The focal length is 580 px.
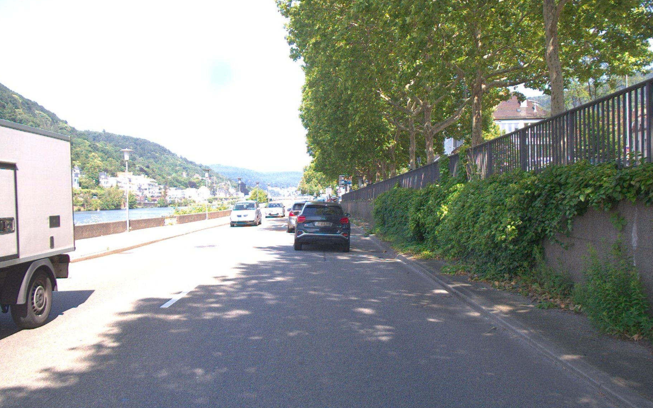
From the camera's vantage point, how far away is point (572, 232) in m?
7.98

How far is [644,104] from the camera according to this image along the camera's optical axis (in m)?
6.59

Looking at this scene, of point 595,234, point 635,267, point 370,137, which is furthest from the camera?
point 370,137

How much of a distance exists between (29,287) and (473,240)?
25.1 ft

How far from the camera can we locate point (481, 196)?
36.5 feet

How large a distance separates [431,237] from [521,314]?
832 cm

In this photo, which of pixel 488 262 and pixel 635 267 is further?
pixel 488 262

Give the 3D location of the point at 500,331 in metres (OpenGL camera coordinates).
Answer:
(2.06, -1.44, -6.81)

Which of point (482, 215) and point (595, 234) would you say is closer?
point (595, 234)

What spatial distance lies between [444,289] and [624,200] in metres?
4.22

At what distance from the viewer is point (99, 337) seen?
6586 mm

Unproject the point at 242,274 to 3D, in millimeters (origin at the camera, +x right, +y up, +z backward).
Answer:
(-1787, -1430, -12275)

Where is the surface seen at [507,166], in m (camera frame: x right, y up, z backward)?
(3.58, 0.70, -11.39)

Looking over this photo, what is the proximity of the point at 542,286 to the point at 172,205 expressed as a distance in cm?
4179

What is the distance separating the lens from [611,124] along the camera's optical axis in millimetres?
7345

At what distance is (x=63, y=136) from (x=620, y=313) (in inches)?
287

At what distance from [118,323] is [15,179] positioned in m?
2.13

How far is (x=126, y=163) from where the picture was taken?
28964 millimetres

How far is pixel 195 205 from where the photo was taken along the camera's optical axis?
53.8m

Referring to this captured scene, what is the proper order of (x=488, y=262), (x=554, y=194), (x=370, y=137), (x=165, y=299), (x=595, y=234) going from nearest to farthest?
1. (x=595, y=234)
2. (x=554, y=194)
3. (x=165, y=299)
4. (x=488, y=262)
5. (x=370, y=137)

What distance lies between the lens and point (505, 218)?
9249 millimetres

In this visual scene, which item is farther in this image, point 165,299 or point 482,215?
point 482,215

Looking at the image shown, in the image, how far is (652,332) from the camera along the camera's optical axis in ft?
18.4
